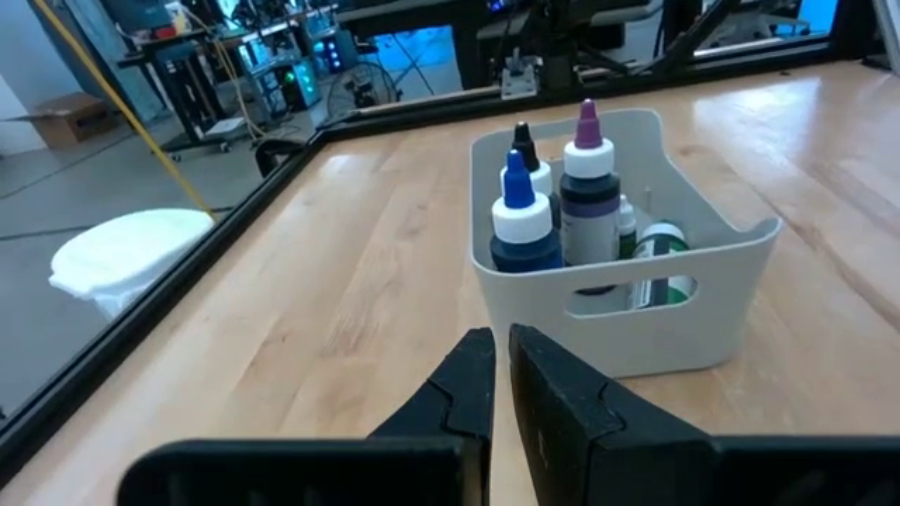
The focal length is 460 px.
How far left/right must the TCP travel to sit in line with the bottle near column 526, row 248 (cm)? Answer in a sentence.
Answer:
The off-center distance of the bottle near column 526, row 248 from the gripper centerline is 2.4 centimetres right.
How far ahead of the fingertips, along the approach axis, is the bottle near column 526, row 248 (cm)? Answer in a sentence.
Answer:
For the fingertips to be even with the bottle near column 526, row 248, the arm must advance 10.7 centimetres.
